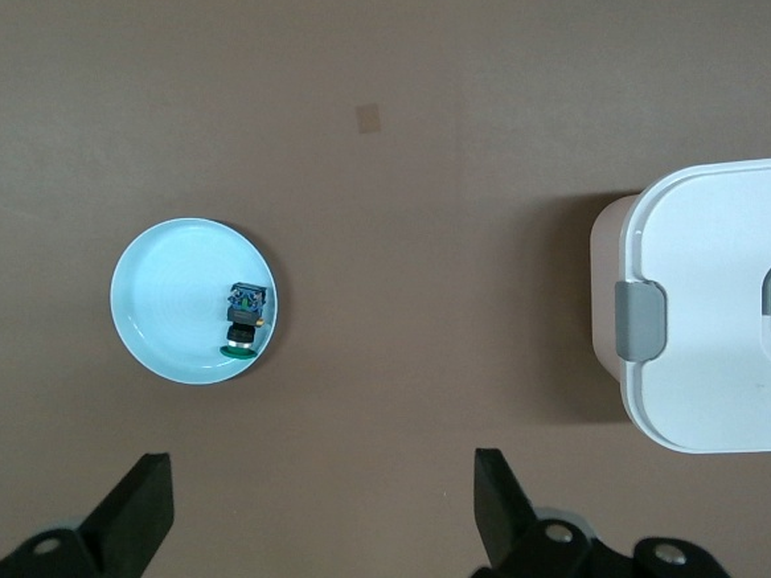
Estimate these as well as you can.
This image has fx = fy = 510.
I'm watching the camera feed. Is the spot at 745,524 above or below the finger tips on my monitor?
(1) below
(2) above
(1)
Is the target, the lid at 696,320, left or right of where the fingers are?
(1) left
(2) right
(2)
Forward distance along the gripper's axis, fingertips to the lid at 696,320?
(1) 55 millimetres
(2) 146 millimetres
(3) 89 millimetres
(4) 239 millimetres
(4)
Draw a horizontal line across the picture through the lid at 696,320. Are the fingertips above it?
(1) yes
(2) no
(2)
